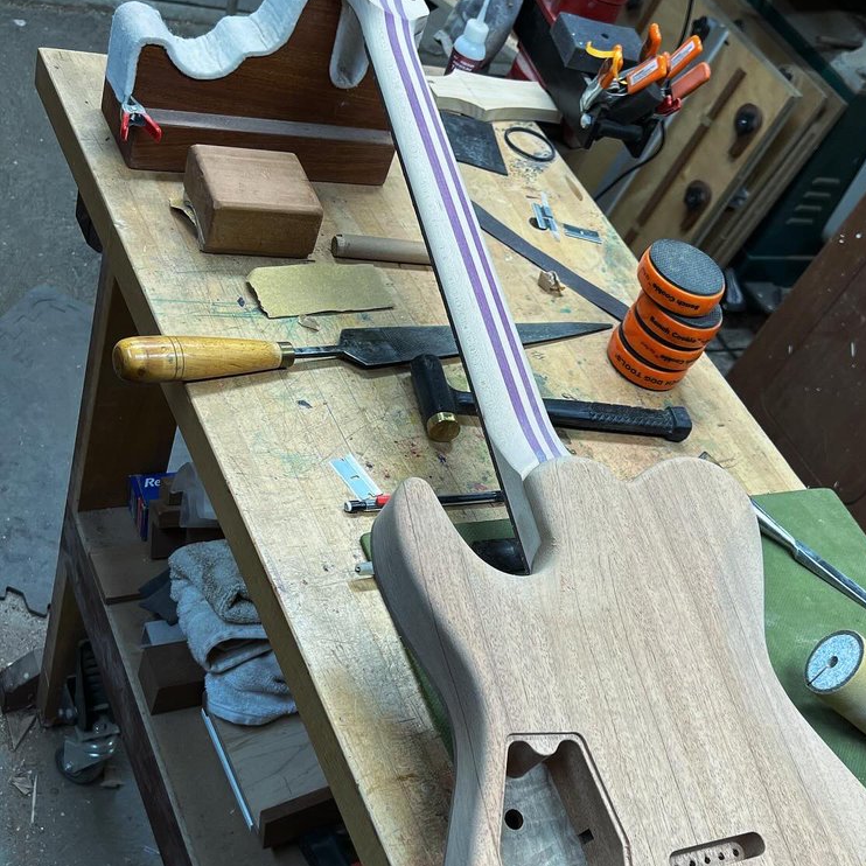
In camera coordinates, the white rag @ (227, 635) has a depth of 144.3 cm.
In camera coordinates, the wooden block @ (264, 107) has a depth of 135.5 cm.
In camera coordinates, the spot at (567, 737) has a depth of 98.9 cm.
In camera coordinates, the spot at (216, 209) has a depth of 125.2 cm.
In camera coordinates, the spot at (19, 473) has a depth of 199.3 cm.
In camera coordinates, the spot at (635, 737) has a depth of 100.9 cm.
